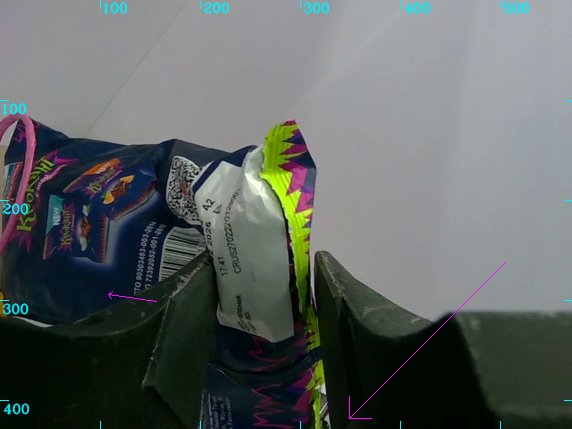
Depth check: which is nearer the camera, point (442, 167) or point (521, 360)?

point (521, 360)

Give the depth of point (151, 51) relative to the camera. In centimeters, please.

60.4

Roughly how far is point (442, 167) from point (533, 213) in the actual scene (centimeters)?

17.4

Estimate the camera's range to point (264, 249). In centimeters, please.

11.8

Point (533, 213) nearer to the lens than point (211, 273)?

nope

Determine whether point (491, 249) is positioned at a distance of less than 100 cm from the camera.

yep

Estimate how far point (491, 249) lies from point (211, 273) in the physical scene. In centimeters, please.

64.1

